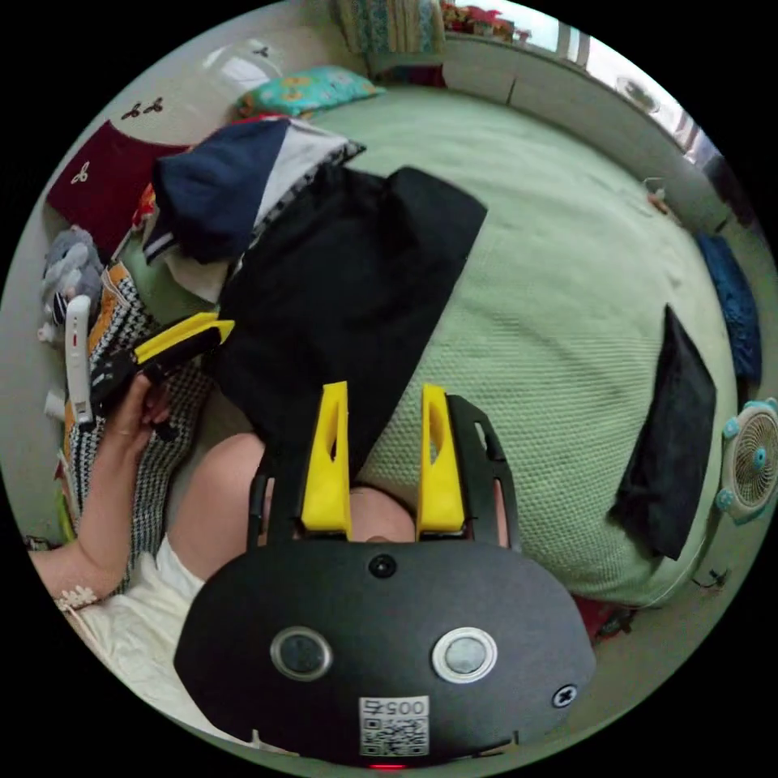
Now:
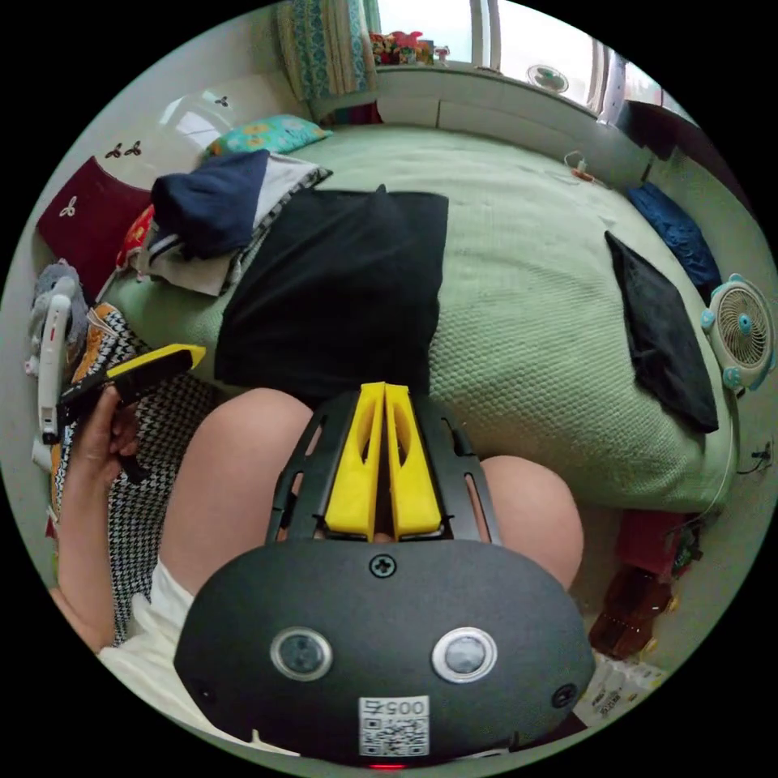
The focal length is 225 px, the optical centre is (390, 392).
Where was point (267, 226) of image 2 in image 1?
[273, 221]
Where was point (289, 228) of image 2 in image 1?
[292, 233]
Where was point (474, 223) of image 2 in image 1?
[515, 264]
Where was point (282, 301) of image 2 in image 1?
[268, 346]
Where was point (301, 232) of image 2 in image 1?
[302, 245]
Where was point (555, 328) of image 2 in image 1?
[551, 446]
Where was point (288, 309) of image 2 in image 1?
[274, 358]
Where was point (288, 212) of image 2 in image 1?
[296, 206]
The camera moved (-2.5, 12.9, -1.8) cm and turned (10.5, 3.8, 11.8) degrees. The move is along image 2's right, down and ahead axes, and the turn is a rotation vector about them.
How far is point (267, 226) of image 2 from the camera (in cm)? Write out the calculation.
Match in image 1: (273, 221)
Lens distortion: too large to triangulate
Estimated depth ~ 31.9 cm
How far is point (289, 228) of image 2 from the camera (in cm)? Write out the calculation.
Match in image 1: (292, 233)
Lens distortion: too large to triangulate
Estimated depth ~ 28.8 cm
